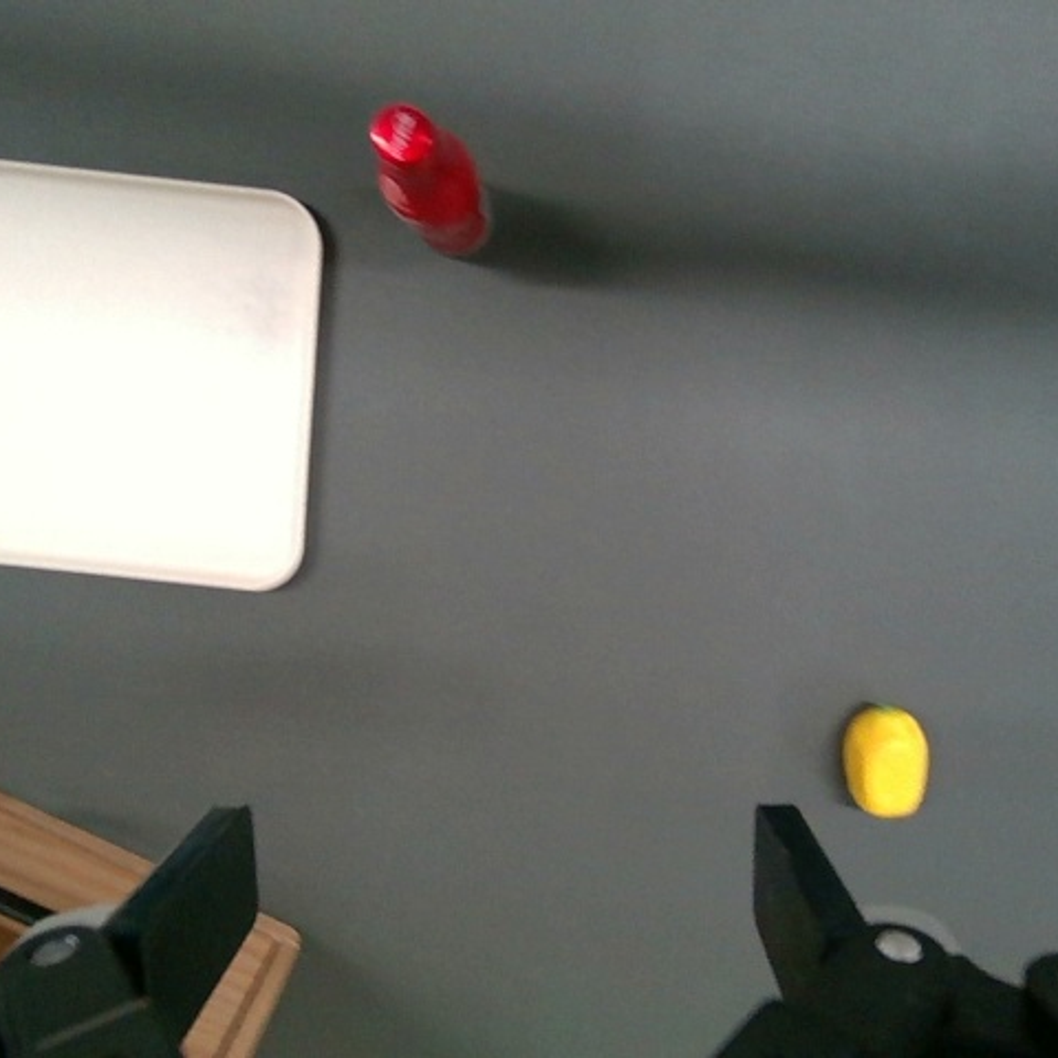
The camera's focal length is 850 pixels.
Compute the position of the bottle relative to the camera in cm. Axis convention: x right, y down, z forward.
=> (-5.8, -17.1, 41.0)
